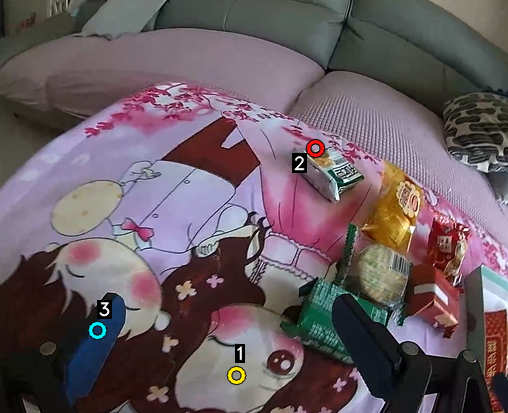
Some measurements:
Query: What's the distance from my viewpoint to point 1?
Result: From where the picture was taken, point 1 is about 13.3cm away.
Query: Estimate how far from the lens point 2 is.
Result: Point 2 sits 30.4cm from the camera.
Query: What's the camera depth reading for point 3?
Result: Point 3 lies at roughly 7.0cm from the camera.
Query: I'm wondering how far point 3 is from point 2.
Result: Point 2 and point 3 are 29.5cm apart.
